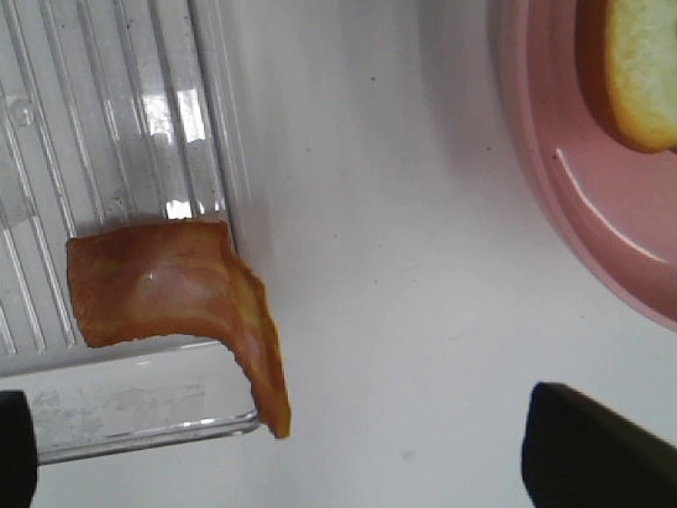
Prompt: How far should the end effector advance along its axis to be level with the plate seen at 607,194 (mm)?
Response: 102 mm

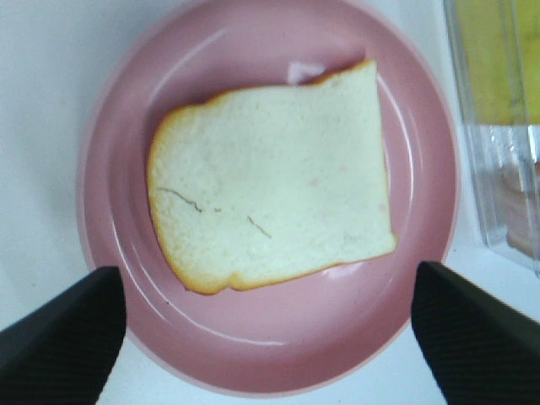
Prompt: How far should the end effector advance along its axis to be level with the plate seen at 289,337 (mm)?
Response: 98 mm

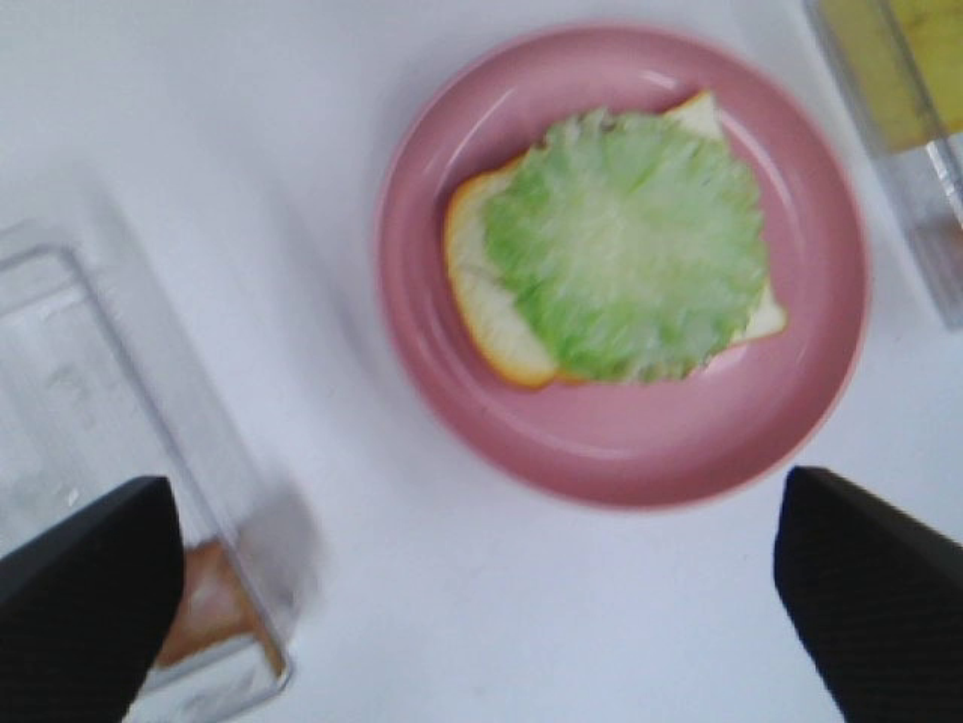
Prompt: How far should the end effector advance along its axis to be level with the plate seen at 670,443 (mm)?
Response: 183 mm

